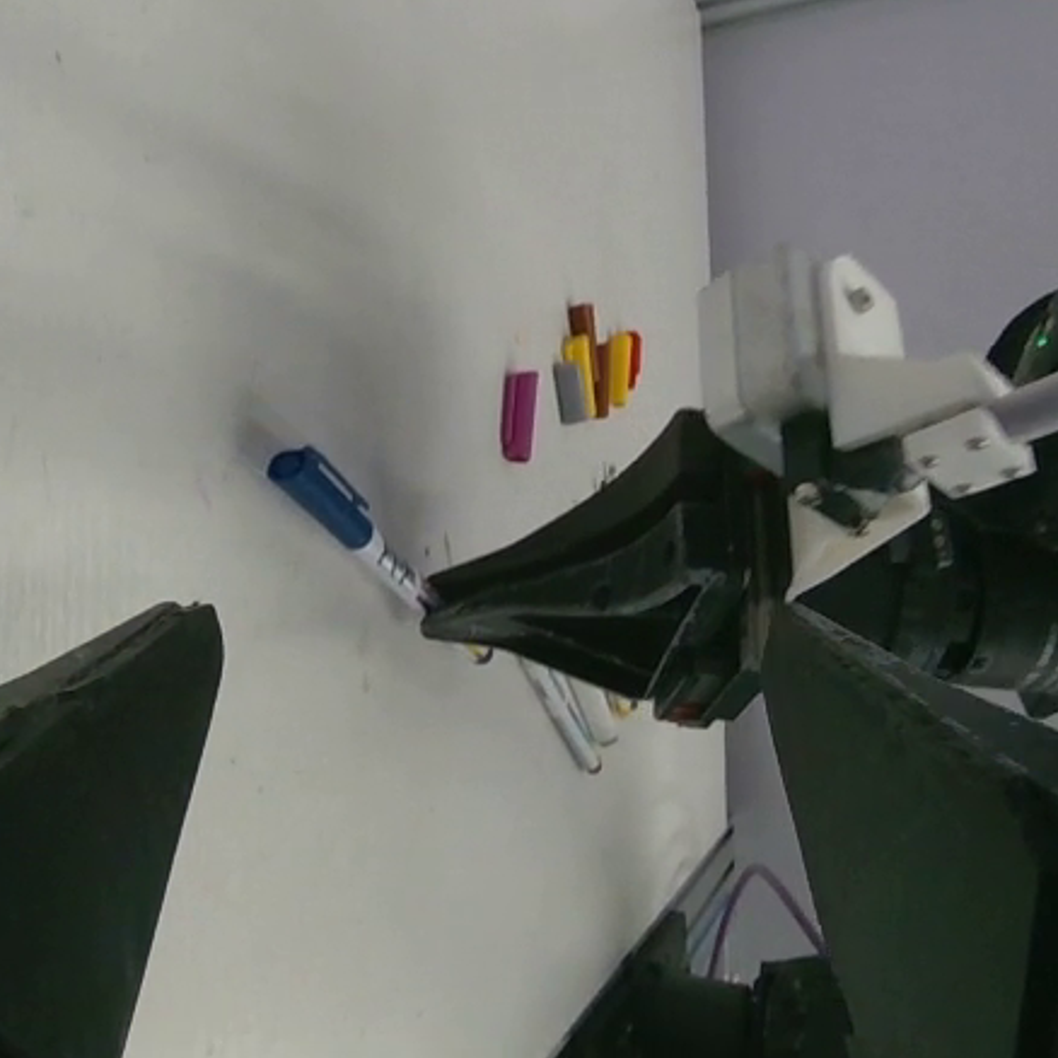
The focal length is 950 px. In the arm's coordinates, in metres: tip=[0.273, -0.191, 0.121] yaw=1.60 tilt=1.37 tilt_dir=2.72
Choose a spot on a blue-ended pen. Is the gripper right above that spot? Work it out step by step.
Blue-ended pen: pixel (303, 474)
Spot straight below the gripper: (21, 637)
Offset right in the picture ≈ 0.066 m
Offset up in the picture ≈ 0.048 m
Picture right, in the arm's axes = (cos(yaw), sin(yaw)) = (cos(1.60), sin(1.60)) = (-0.029, 1.000)
Picture up, in the arm's axes = (-sin(yaw), cos(yaw)) = (-1.000, -0.029)
Move = offset right · picture right + offset up · picture up = 0.066 · (-0.029, 1.000) + 0.048 · (-1.000, -0.029) = (-0.050, 0.065) m
New position = tip + move = (0.273, -0.191) + (-0.050, 0.065) = (0.223, -0.126) m
Distance to move = √((-0.050)² + 0.065²) = 0.082 m
Lined up (within 0.02 m)? 0.082 ≥ 0.02, so no
